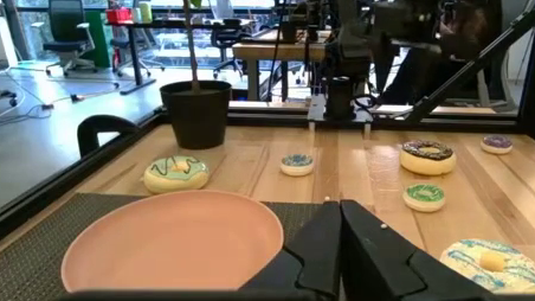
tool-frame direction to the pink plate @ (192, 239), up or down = Down.
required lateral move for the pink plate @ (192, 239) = Left.
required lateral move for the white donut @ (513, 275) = Right.
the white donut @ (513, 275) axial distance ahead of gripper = 16.1 cm.
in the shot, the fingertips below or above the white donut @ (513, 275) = Above.
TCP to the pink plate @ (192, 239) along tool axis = 24.1 cm.
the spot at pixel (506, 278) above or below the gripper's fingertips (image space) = Below.
